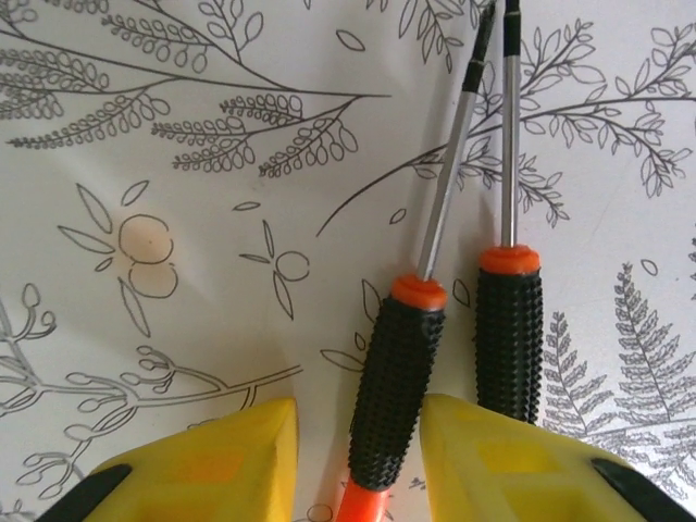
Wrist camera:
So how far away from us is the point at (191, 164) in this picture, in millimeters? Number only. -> 80
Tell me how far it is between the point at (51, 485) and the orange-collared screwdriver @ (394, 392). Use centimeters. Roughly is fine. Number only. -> 8
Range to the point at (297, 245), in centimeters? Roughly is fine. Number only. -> 9
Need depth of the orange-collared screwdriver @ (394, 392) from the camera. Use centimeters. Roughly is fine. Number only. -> 9
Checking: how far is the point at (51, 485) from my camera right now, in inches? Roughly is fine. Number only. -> 4
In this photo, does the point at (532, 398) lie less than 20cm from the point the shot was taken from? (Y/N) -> Y.
